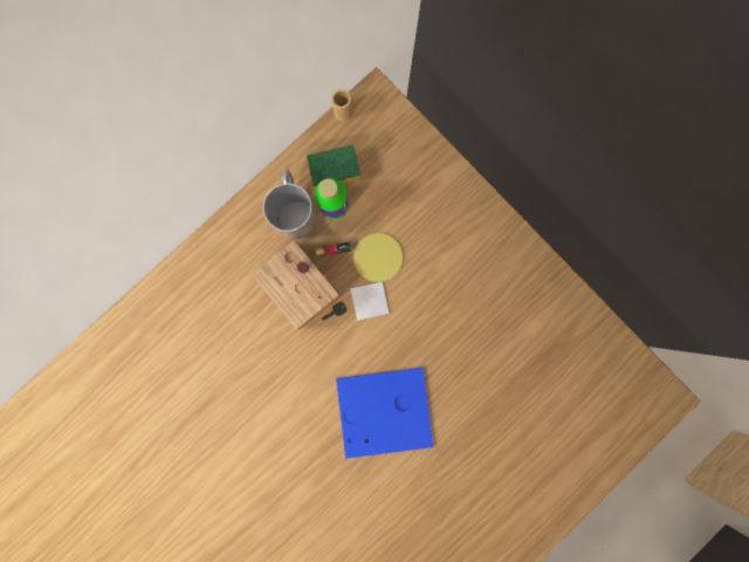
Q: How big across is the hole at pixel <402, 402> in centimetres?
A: 3.1
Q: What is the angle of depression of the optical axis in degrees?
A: 86
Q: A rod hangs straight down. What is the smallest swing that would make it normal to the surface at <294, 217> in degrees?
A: 0
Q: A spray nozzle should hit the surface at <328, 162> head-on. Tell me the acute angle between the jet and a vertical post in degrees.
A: 0
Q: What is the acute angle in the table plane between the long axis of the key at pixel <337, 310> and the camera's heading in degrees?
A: 61
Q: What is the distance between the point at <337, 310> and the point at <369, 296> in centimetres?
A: 6.4
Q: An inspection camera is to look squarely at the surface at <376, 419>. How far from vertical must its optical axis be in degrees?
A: 0
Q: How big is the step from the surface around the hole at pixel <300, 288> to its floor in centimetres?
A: 0.3
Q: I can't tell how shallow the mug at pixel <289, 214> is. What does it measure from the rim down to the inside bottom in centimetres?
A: 9.8
